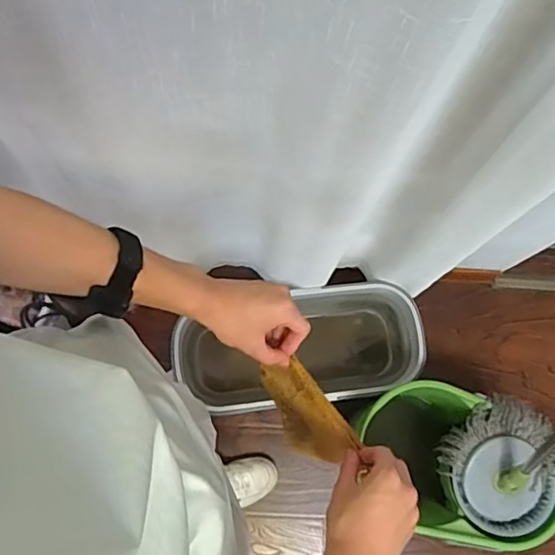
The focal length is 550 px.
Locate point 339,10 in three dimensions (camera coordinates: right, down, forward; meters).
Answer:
(0.047, -0.200, 0.415)

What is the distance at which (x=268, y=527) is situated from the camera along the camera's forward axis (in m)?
1.291

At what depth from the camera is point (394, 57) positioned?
0.430 meters

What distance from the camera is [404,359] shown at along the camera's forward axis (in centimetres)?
126.4

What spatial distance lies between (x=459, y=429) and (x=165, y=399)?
752mm

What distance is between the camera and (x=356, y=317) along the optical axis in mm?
1365

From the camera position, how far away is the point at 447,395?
110.1 centimetres

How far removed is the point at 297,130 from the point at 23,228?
40.7cm

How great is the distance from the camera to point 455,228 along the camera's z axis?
85.7cm

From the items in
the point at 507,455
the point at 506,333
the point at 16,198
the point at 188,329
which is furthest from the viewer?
the point at 506,333

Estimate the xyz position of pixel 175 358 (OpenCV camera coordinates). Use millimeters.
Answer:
(-230, 182, 1242)

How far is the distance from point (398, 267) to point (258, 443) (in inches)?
21.39

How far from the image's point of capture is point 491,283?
1420 mm

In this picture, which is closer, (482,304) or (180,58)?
(180,58)

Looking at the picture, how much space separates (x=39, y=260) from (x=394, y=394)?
0.835 meters

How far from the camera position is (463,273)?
1.390 m

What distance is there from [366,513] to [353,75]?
14.64 inches

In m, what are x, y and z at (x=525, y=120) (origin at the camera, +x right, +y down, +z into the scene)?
(0.276, -0.175, 0.616)

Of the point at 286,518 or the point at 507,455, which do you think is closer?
the point at 507,455

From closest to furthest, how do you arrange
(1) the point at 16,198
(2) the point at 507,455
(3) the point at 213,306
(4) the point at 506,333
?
(1) the point at 16,198 < (3) the point at 213,306 < (2) the point at 507,455 < (4) the point at 506,333

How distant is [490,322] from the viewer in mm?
1423

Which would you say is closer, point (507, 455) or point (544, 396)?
point (507, 455)

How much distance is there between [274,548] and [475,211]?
3.022ft
